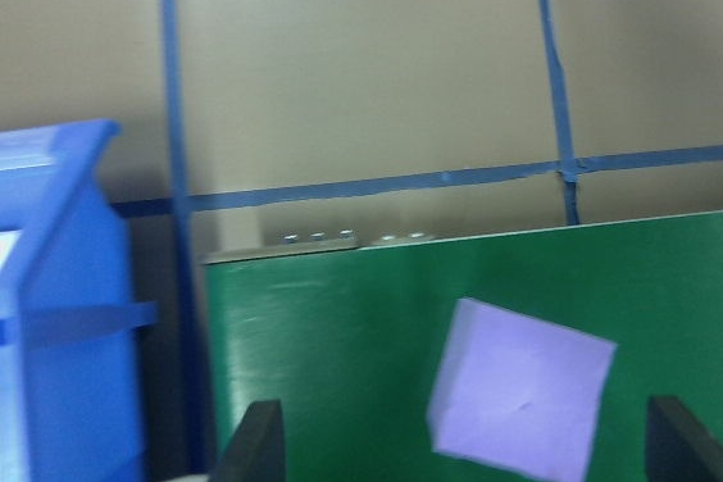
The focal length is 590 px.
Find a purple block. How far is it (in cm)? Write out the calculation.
Location: (519, 381)
Opposite edges: (438, 371), (596, 415)
Apparent size = √((596 - 438)² + (415 - 371)²) = 164 px
Physical size ≈ 7.9 cm
Depth = focal length × physical size / apparent size = 590 × 7.9 / 164 = 28.4 cm
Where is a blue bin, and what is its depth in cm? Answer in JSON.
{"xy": [72, 445], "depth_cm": 25.9}
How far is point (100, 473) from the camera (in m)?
0.28
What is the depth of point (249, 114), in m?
0.37
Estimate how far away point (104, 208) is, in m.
0.32
